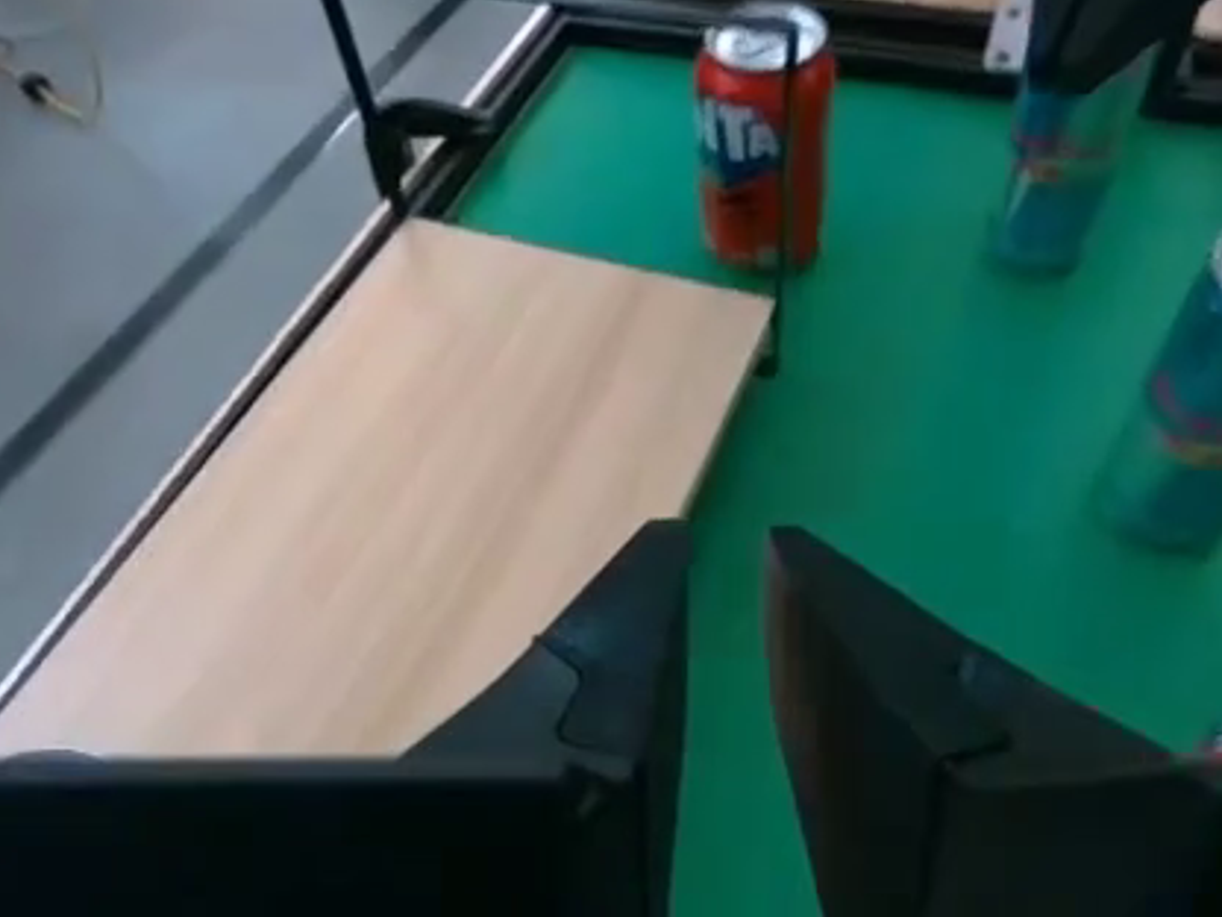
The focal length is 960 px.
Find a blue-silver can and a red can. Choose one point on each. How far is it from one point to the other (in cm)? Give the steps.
Blue-silver can: at (1070, 124), depth ≈ 42.1 cm
Red can: at (756, 157), depth ≈ 44.2 cm
Offset in the image plane ≈ 13.8 cm
Depth offset = 44.2 − 42.1 = 2.1 cm
Straight-line distance = √(offset in the image plane² + depth offset²) = √(13.8² + 2.1²) = 14.0 cm
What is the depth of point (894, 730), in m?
0.066
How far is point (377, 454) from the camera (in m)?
0.393
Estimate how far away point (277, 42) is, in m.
2.337
